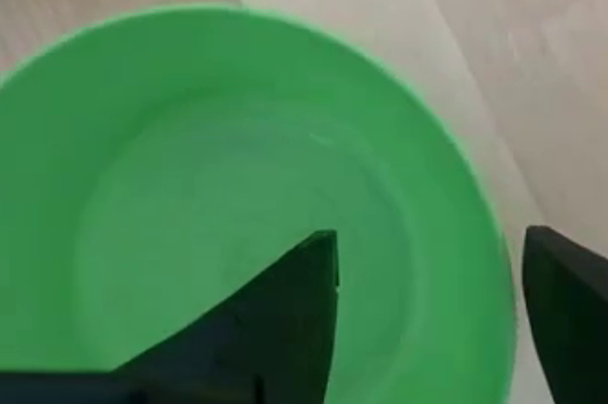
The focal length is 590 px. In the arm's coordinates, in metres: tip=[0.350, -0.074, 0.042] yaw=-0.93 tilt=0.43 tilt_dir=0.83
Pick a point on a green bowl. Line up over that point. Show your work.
Green bowl: pixel (197, 135)
Going straight down, the gripper lands at: (425, 234)
Offset right in the image ≈ -0.060 m
Offset up in the image ≈ 0.025 m
Image right, in the arm's axes = (cos(yaw), sin(yaw)) = (cos(-0.93), sin(-0.93)) = (0.598, -0.802)
Image up, in the arm's axes = (-sin(yaw), cos(yaw)) = (0.802, 0.598)
Move = offset right × image right + offset up × image up = -0.060 × (0.598, -0.802) + 0.025 × (0.802, 0.598) = (-0.016, 0.063) m
Goal = tip + move = (0.350, -0.074) + (-0.016, 0.063) = (0.334, -0.011) m
Length of the move = √((-0.016)² + 0.063²) = 0.065 m
Lined up to begin with (within 0.02 m)? 0.065 ≥ 0.02, so no
